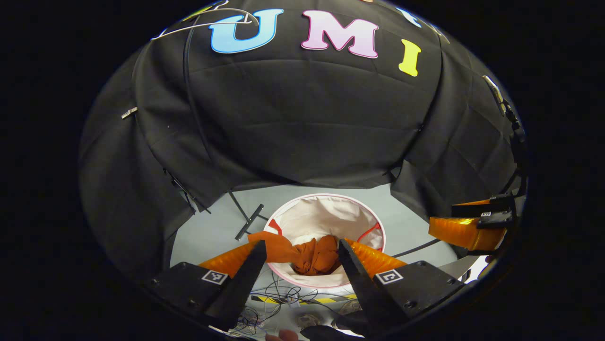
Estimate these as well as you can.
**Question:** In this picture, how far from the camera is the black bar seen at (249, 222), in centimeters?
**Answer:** ~90.7 centimeters

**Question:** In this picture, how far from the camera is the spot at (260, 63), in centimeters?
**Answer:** ~42.4 centimeters

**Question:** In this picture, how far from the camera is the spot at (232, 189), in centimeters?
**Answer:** ~102.5 centimeters

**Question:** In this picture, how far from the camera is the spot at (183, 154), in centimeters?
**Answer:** ~67.0 centimeters

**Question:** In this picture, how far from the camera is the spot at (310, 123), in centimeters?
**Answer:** ~65.1 centimeters

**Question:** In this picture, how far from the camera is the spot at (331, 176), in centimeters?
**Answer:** ~95.3 centimeters

